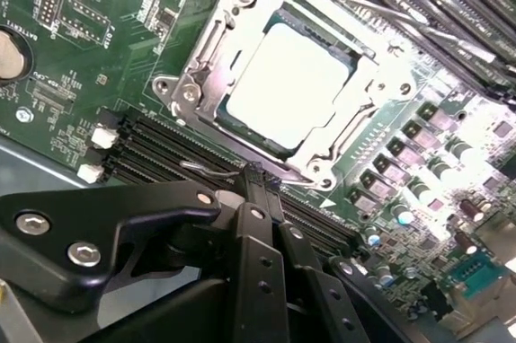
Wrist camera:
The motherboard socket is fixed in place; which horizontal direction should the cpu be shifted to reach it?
Left
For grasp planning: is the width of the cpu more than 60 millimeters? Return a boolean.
False
